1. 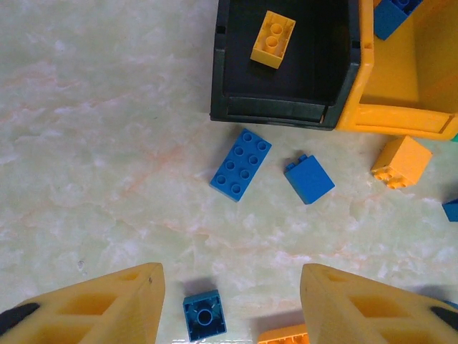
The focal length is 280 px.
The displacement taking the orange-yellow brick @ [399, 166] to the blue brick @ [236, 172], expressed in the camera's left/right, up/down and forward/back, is 156 mm left, 5 mm down and 2 mm back.
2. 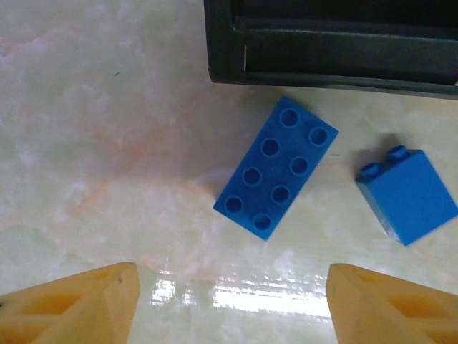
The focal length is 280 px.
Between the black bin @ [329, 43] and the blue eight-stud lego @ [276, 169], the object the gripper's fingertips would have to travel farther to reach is the black bin.
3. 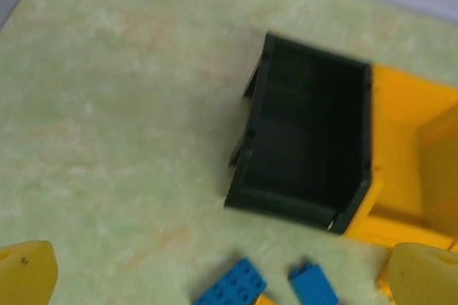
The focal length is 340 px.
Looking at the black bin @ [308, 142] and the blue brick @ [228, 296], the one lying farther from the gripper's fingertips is the black bin.
